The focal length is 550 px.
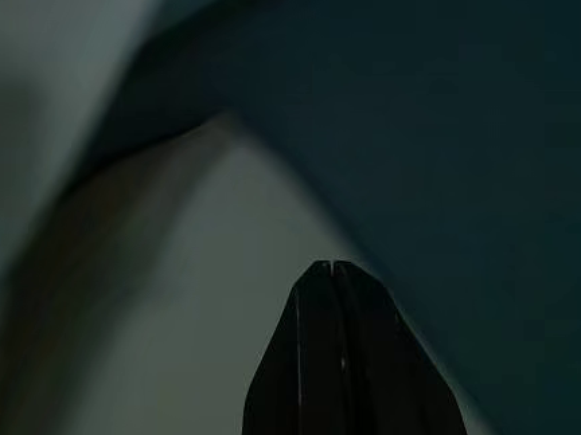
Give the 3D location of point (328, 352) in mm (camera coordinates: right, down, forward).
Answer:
(6, 20, 83)

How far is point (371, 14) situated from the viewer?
0.375 meters

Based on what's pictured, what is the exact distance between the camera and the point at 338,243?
1.759 feet

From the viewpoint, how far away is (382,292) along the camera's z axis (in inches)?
3.73

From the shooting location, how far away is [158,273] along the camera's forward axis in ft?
1.152

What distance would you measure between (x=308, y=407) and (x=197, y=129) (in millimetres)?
376

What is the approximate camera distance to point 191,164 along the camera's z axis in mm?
402

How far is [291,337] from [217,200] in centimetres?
32.5

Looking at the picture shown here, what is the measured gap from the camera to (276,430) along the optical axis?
0.240ft

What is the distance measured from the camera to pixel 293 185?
19.24 inches

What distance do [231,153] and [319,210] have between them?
0.126 m

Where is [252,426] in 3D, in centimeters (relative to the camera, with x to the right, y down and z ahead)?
(-0.5, 2.9, 7.5)

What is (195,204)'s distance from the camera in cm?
38.8

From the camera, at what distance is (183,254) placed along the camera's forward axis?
369 mm

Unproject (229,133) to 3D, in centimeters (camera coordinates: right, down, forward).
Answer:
(-5.0, -6.9, 44.5)
